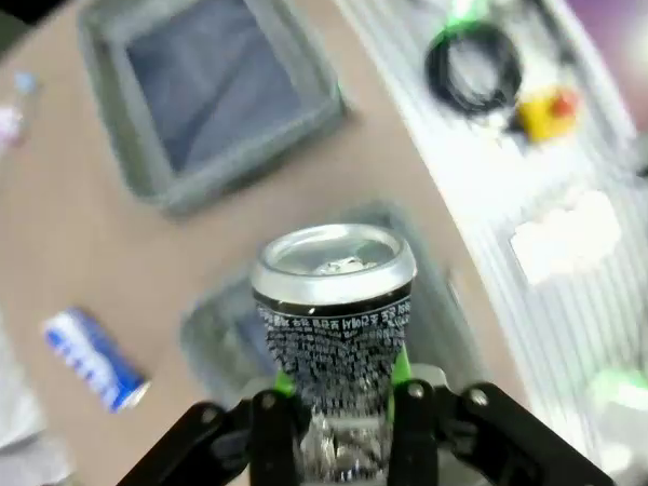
The depth of pixel (69,245) minus the depth of pixel (383,307) comes out to 0.319m.
Pixel (581,284) is at a depth of 0.545m.
The depth of pixel (146,105) exceeds that of pixel (282,274) by 0.308m.
The estimated depth of pixel (462,284) from the camera is 0.410m.
In camera coordinates, pixel (77,274) has a depth of 0.418m.
From pixel (282,274) to pixel (581,284) it is 0.623m.
Measured point to point, pixel (77,274) and pixel (462,284) are 0.458m apart.
